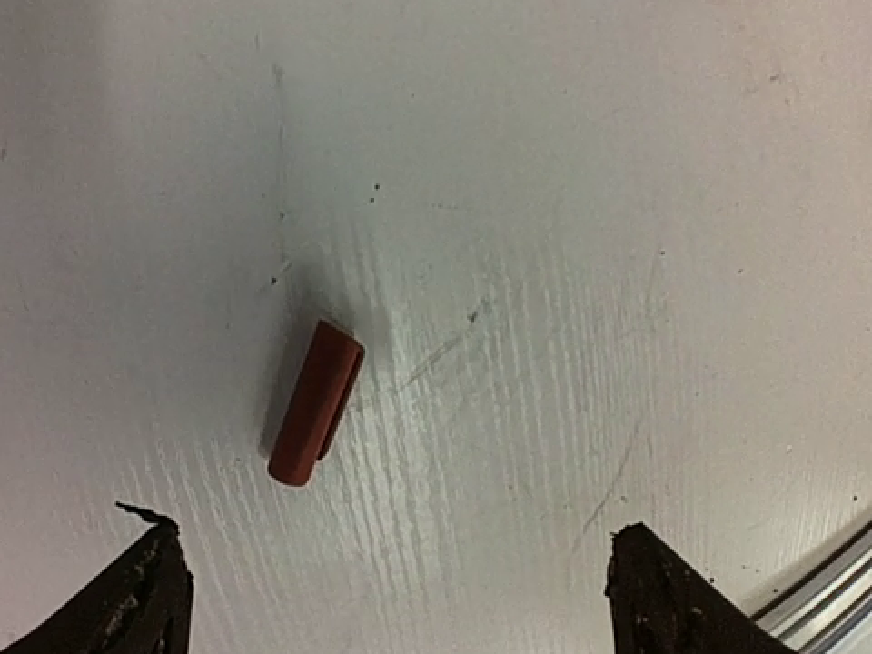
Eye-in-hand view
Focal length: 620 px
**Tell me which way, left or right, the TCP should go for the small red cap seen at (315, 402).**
left

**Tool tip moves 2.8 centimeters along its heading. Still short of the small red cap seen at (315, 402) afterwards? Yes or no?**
yes

